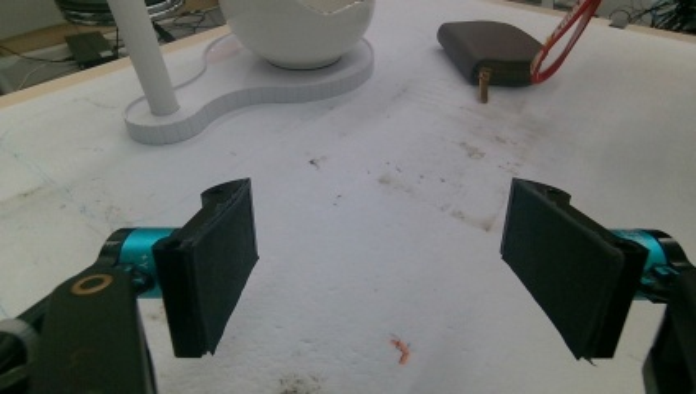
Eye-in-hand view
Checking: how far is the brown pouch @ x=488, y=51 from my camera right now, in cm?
33.7 cm
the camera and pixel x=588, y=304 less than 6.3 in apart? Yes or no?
yes
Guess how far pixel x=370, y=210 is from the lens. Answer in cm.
21.5 cm
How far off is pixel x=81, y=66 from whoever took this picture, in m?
1.740 m
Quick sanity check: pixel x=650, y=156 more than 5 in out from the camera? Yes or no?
yes
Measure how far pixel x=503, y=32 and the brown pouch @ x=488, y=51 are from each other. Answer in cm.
6.5 cm
